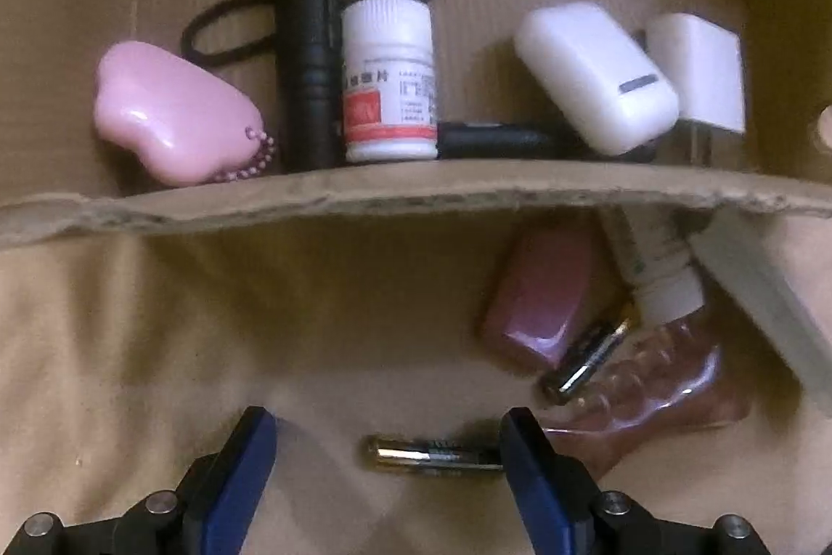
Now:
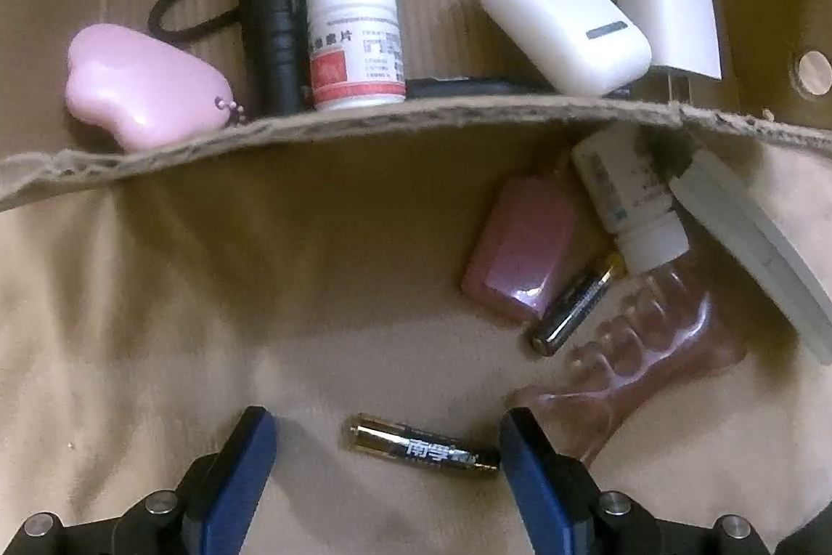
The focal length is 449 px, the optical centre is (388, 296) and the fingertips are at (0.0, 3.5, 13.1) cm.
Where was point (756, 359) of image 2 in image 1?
[759, 411]
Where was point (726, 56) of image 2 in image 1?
[749, 109]
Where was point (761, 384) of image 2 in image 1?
[763, 435]
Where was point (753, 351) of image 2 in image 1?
[756, 404]
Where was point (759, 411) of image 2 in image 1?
[759, 461]
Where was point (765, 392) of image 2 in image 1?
[766, 443]
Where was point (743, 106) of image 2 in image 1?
[762, 160]
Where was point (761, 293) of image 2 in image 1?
[769, 346]
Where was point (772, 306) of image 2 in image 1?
[778, 360]
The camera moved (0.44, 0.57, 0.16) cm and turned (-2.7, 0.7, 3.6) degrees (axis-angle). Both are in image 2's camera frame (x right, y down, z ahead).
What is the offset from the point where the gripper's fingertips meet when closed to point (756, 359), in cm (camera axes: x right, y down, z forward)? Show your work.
In image 1: (759, 411)
Lens distortion: too large to triangulate
Depth by eye: about 13.8 cm
Right of the camera: about 15.2 cm
Down from the camera: about 2.6 cm
Offset = (right, down, depth) - fingertips = (15.2, 2.6, 13.8) - (0.0, 3.5, 13.1) = (15.2, -0.9, 0.7) cm
Between the fingers? no
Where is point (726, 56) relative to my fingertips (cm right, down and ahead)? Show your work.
In image 1: (749, 109)
Lens distortion: too large to triangulate
Depth by eye: about 14.3 cm
Right of the camera: about 15.9 cm
Down from the camera: about -11.3 cm
Offset = (right, down, depth) - fingertips = (15.9, -11.3, 14.3) - (0.0, 3.5, 13.1) = (15.9, -14.8, 1.2) cm
Between the fingers? no
